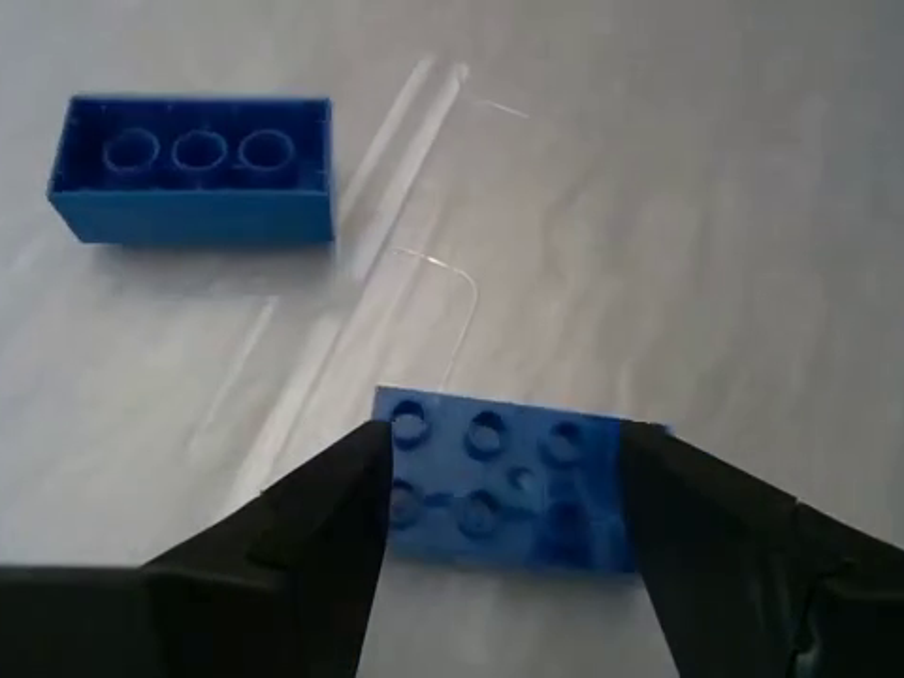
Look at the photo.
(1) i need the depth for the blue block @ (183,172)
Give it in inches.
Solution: Depth: 5.7 inches.
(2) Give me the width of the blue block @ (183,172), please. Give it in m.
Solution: 0.037 meters, roughly.
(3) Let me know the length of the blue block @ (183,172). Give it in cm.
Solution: 6.3 centimeters end to end.
